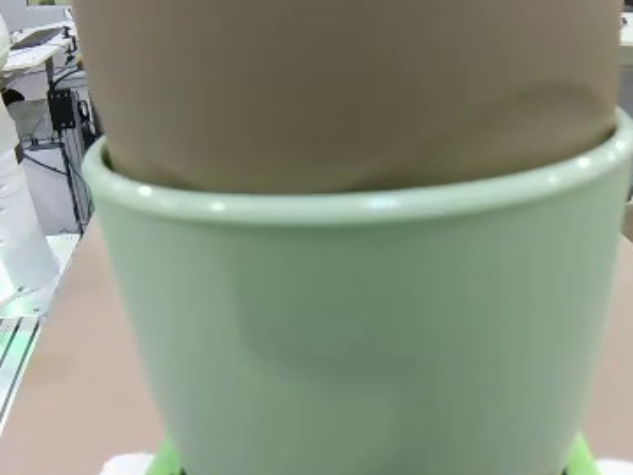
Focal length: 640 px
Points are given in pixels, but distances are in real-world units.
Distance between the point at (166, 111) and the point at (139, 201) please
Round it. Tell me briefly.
approx 1 cm
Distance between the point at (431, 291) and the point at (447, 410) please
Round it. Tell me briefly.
approx 2 cm
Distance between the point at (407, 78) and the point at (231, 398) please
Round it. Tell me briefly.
approx 5 cm
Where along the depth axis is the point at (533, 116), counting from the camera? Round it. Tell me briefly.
About 6 cm from the camera.
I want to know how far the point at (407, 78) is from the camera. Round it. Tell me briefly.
The camera is 6 cm from the point at (407, 78).
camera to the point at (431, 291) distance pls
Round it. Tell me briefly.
Depth: 7 cm.
